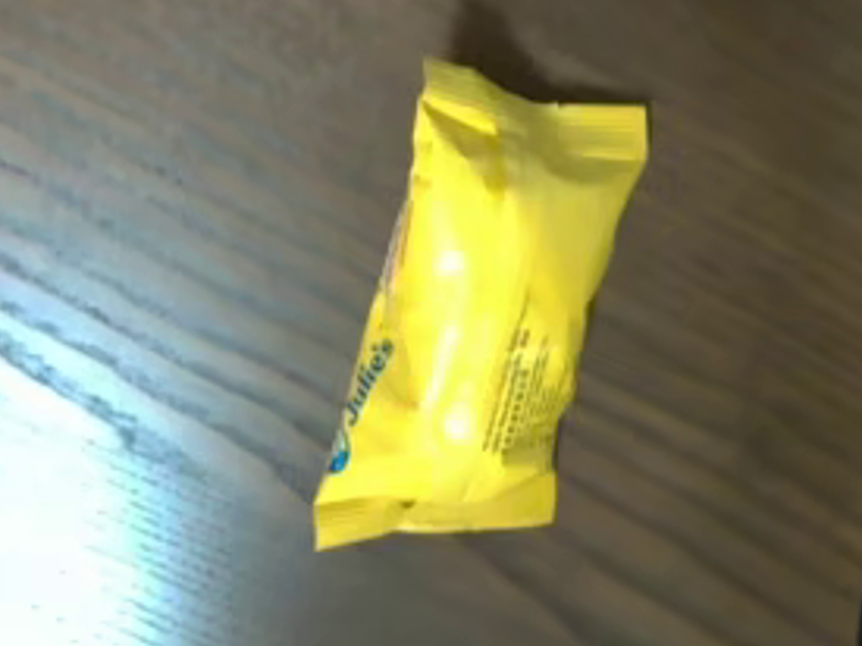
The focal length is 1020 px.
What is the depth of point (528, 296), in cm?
23.2
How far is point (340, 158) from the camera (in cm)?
25.8
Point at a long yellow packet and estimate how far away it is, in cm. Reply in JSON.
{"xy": [525, 167], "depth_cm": 23.0}
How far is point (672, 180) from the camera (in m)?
0.265
